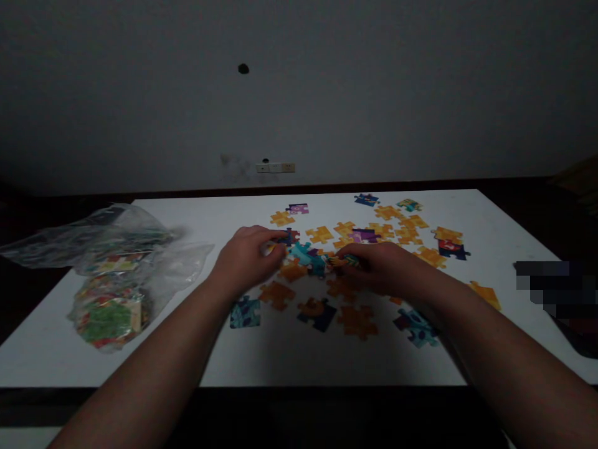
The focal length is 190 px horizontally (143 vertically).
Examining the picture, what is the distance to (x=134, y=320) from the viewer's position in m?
0.274

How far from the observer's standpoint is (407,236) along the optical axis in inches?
15.51

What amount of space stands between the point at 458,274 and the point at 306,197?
1.178 feet

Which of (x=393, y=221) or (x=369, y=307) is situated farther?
(x=393, y=221)

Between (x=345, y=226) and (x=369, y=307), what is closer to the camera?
(x=369, y=307)

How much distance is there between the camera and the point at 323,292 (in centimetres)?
31.8

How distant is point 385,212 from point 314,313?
1.030 ft

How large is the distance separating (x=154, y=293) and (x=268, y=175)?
1124 millimetres

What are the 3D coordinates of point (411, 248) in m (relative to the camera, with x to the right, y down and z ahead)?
(0.216, 0.060, 0.374)

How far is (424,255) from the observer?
1.191 feet

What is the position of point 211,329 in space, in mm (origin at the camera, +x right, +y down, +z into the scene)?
(-116, 184, 256)

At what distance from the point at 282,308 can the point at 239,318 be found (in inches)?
2.67

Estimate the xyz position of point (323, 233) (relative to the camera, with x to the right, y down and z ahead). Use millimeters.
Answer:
(52, 26, 402)

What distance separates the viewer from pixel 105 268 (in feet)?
1.010

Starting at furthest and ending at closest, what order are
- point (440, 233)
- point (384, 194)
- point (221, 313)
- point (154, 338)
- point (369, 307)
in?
point (384, 194) → point (440, 233) → point (369, 307) → point (221, 313) → point (154, 338)

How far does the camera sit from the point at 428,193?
19.19 inches

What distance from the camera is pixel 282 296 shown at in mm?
314

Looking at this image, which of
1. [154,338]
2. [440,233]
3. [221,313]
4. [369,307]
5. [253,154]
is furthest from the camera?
[253,154]

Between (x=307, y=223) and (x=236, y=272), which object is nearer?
(x=236, y=272)

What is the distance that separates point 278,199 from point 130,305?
0.372 metres

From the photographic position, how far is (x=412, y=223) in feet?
1.371

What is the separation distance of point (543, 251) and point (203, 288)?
0.601 m

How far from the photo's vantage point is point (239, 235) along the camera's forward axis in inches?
12.17
